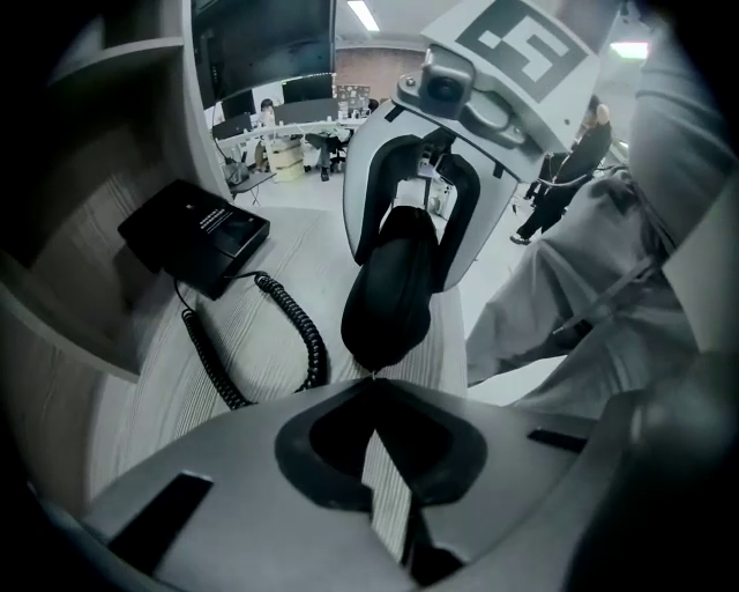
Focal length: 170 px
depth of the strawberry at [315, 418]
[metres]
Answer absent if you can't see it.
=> absent
At what distance from the camera does point [519, 274] appear in metres?
=> Approx. 0.309 metres.
